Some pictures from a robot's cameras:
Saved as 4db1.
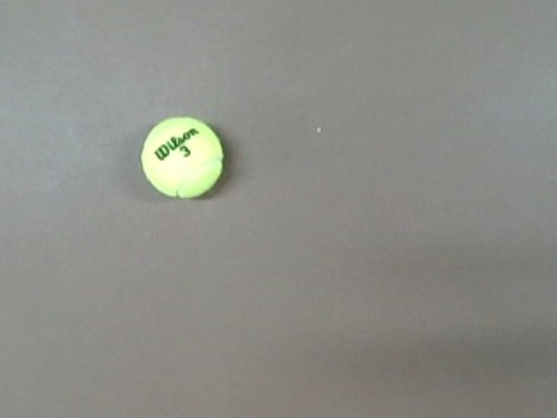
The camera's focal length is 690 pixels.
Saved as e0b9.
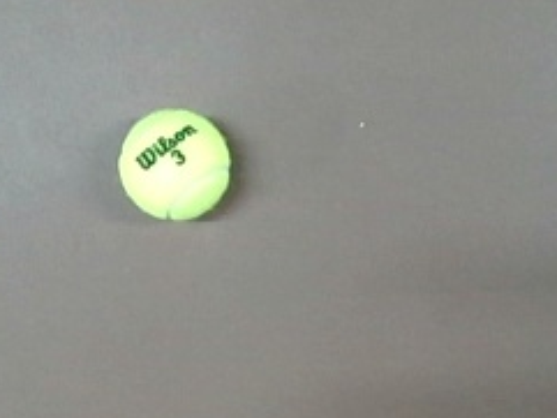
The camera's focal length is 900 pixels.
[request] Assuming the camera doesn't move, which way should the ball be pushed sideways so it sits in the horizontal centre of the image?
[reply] right
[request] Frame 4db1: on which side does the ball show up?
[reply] left
